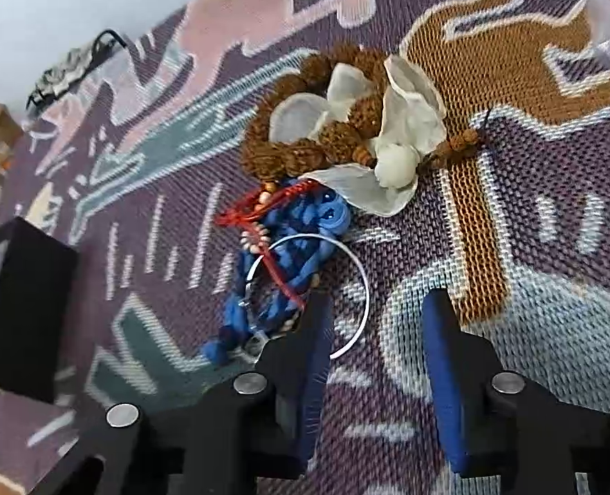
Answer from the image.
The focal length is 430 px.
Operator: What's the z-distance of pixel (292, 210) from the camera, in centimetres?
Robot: 18.2
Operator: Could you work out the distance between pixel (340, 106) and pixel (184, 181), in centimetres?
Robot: 11.6
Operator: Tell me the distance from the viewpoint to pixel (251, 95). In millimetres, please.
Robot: 263
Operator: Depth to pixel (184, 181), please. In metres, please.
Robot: 0.258
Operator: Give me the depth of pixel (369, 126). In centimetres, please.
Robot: 17.5
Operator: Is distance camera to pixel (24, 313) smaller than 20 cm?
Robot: No.
